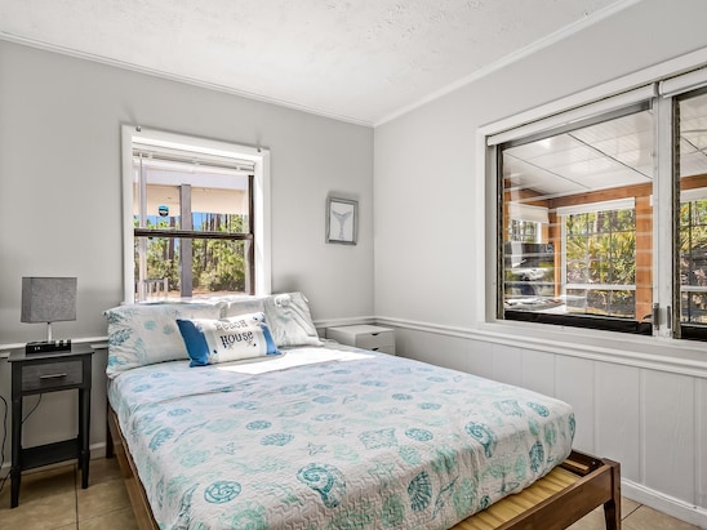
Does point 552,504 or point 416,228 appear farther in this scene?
point 416,228

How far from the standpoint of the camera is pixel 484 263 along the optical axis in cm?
316

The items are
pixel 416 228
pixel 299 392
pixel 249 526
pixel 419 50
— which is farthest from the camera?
pixel 416 228

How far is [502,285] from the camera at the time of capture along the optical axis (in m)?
3.16

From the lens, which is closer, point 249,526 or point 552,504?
point 249,526

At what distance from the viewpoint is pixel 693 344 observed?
7.10ft

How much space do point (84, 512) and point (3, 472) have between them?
77cm

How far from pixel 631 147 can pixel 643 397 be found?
1335mm

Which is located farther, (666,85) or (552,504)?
(666,85)

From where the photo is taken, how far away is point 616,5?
2.32 meters

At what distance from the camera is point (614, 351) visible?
2444 millimetres

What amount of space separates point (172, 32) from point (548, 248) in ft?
8.84

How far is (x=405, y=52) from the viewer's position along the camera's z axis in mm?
2839

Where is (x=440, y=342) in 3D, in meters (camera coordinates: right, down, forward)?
(0.68, 0.60, 3.52)

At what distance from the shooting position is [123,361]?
259 cm

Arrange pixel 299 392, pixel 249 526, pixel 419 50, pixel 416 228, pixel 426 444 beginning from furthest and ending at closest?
pixel 416 228 → pixel 419 50 → pixel 299 392 → pixel 426 444 → pixel 249 526

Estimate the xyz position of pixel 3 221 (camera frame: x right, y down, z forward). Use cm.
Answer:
(-208, -26, 260)

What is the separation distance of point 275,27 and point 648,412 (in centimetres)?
290

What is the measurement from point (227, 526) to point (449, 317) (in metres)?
2.60

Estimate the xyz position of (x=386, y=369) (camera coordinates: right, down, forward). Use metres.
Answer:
(0.18, 0.57, 2.47)

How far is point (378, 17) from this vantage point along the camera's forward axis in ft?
7.97

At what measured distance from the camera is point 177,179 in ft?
11.0

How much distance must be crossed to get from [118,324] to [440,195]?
243cm
